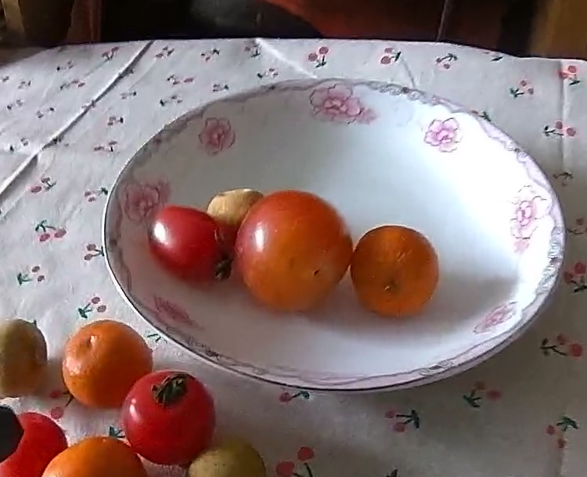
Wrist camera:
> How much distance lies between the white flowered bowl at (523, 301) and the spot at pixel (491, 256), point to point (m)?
around 0.041 meters
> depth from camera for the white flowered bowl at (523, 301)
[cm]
around 19.0 centimeters
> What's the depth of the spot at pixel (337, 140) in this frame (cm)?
around 29.0 centimeters
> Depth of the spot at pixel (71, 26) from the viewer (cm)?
around 45.1 centimeters
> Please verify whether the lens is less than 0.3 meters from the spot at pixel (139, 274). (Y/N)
Y
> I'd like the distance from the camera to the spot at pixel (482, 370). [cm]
around 20.4 centimeters
